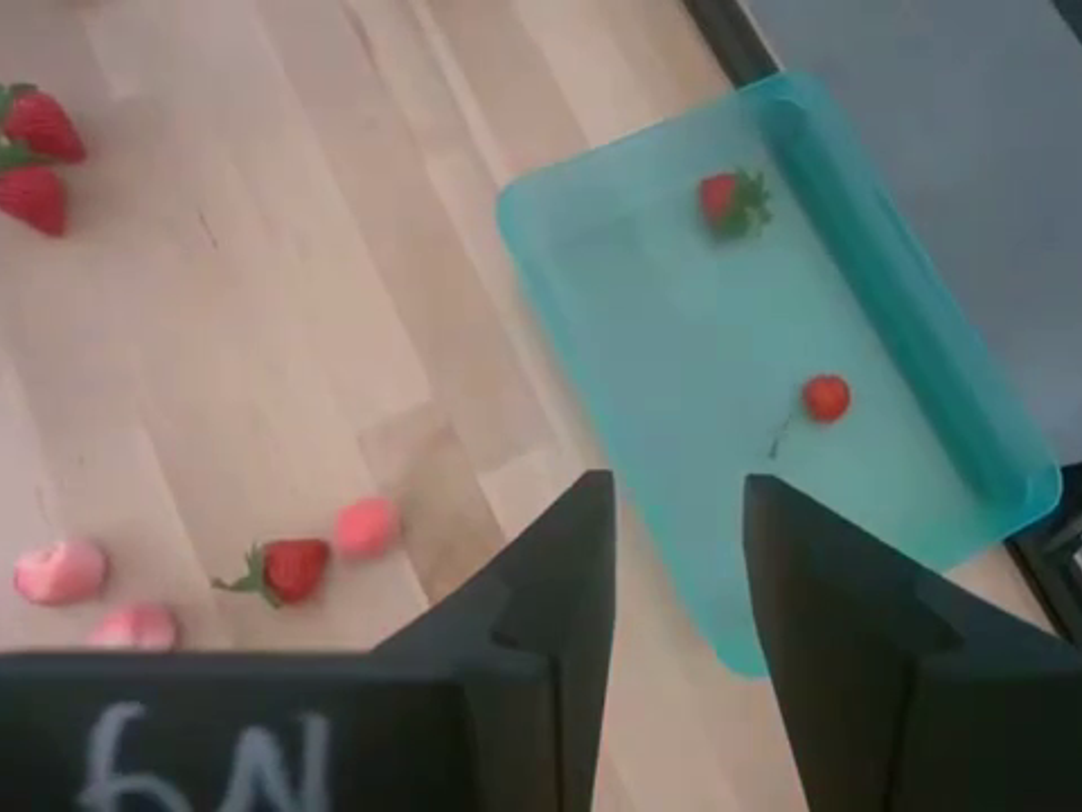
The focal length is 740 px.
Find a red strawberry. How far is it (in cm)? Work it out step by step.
Position in the image: (25, 188)
Edges: (9, 212), (41, 158)
Apparent span = √((41 - 9)² + (212 - 158)²) = 63 px
Actual span ≈ 3.4 cm
Distance from the camera = focal length · actual span / apparent span = 740 · 3.4 / 63 = 39.9 cm
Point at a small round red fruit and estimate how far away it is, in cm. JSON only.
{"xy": [826, 391], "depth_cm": 39.5}
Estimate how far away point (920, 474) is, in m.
0.401
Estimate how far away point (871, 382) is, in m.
0.412
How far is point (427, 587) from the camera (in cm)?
36.7
